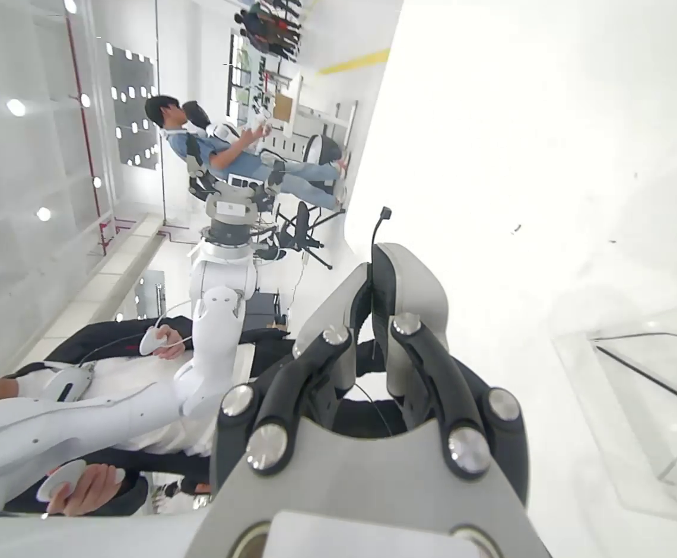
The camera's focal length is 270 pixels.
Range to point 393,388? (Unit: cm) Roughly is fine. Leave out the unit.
9
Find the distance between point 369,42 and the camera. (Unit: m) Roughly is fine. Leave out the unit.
2.35
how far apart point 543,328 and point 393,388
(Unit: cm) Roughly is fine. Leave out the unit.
20
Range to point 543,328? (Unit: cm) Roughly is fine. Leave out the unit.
21
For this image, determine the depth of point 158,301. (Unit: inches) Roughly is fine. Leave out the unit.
234
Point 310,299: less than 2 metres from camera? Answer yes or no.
no
